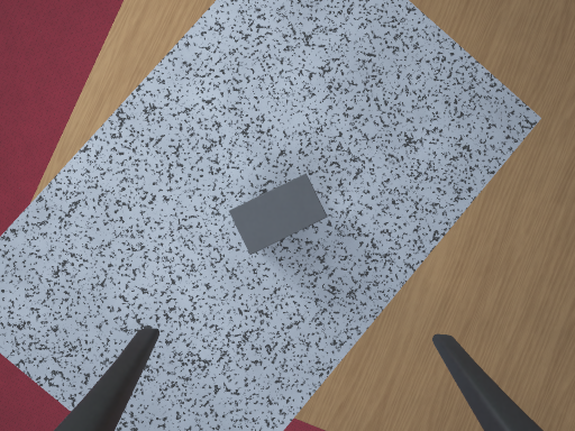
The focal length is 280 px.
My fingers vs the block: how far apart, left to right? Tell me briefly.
Best guess: 8 millimetres to the left.
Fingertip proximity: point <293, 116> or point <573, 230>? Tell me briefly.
Point <293, 116>.
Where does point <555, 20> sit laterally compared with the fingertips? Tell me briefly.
Close to 283 millimetres to the right.
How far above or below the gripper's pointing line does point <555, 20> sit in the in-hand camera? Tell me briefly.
Around 149 millimetres up, I think.
